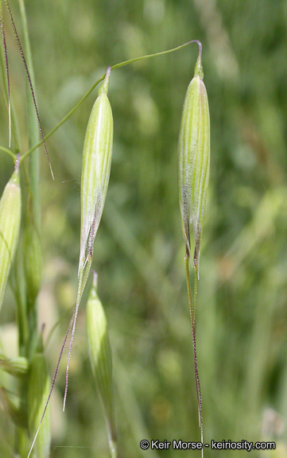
<question>Please give distance of the pale green husk located at x=194, y=160 from the green spikelet located at x=94, y=188.</question>
<answer>1.3 cm</answer>
<question>Does the gap between the lens and the green spikelet located at x=94, y=188 exceed 20 cm?</question>
<answer>Nope</answer>
<question>Estimate the distance between the camera and the curved stem located at x=102, y=78.</question>
<answer>8.6 cm</answer>
<question>At what distance from the camera does the pale green husk located at x=194, y=160 appear?</question>
<answer>8.9 cm</answer>
<question>How far is point x=103, y=149 away from the curved stem located at x=102, y=78?</question>
<answer>0.9 cm</answer>
<question>Looking at this photo, what's the depth of point x=203, y=166?</question>
<answer>8.9 cm</answer>
